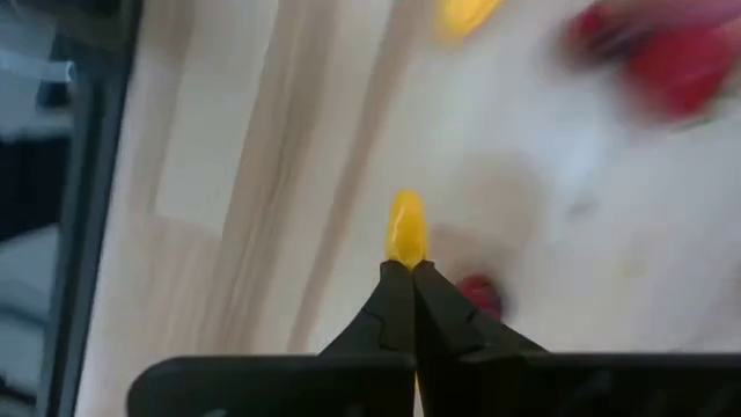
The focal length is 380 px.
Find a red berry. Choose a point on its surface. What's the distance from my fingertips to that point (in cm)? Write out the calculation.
Where the fingertips would meet: pixel (408, 275), depth ≈ 10.9 cm
Red berry: pixel (680, 64), depth ≈ 12.3 cm
Ahead = object depth − fingertip depth = 12.3 − 10.9 = 1.4 cm
Right of the fingertips ≈ 9.2 cm
Down from the fingertips ≈ -6.7 cm
Straight-line distance = √(ahead² + right² + down²) = √(1.4² + 9.2² + (-6.7)²) = 11.5 cm
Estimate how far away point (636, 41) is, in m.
0.127
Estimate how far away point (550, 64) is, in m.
0.145
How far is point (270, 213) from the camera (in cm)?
16.5
